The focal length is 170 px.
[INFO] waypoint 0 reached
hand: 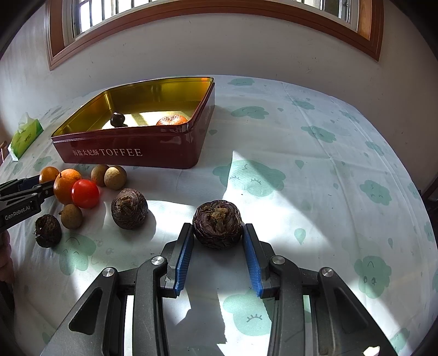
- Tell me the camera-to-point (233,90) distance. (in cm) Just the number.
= 32.3
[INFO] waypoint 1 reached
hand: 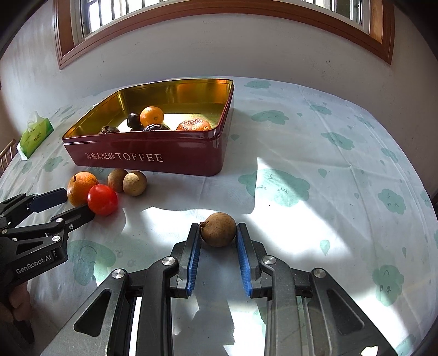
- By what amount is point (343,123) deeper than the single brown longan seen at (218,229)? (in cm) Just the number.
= 14.9
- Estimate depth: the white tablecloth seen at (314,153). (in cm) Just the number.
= 19.0
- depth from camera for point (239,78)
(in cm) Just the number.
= 38.0
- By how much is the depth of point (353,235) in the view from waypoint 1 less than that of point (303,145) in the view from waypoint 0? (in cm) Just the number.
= 8.7
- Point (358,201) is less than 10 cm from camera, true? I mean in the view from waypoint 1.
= no
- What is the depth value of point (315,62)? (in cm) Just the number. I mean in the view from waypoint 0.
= 39.5
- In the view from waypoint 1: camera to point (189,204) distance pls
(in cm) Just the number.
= 14.7
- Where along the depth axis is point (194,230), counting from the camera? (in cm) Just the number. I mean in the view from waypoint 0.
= 11.1
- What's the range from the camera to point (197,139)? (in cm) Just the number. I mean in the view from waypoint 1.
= 13.6
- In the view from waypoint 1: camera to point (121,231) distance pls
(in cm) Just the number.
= 12.9
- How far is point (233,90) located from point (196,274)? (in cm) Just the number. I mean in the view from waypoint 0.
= 34.7
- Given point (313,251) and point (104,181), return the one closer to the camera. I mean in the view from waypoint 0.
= point (313,251)
